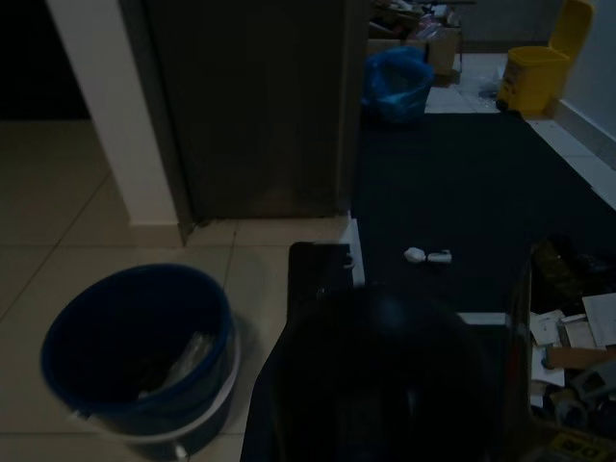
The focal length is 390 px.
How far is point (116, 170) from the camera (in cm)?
94.9
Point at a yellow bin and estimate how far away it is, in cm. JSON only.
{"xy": [531, 90], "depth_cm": 171.7}
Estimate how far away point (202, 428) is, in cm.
67.3
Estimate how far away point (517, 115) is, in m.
1.78
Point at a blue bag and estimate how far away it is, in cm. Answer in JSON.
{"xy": [395, 66], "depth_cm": 159.4}
